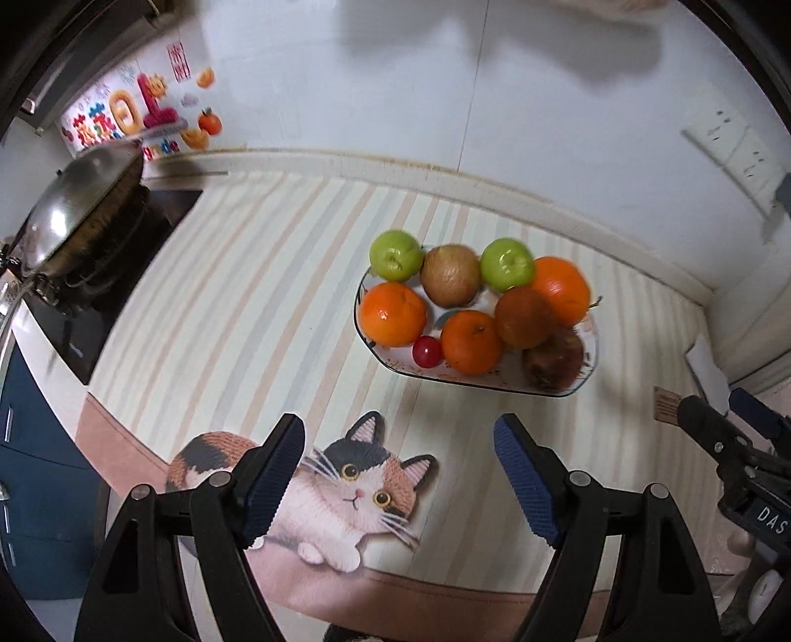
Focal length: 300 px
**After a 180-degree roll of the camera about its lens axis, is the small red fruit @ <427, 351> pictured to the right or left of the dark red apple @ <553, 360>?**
Right

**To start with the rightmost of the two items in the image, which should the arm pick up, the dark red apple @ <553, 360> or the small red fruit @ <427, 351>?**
The dark red apple

